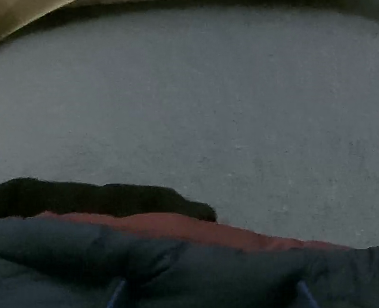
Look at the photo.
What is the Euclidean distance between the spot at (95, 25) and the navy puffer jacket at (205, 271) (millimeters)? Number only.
412
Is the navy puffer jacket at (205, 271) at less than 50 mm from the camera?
No.
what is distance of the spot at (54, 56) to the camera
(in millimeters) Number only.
354
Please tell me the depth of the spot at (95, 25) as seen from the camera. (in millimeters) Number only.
404
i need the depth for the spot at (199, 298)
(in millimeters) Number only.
112
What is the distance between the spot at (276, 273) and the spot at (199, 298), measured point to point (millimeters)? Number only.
35
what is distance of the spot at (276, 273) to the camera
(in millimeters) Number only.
111
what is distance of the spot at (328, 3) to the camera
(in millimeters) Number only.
382
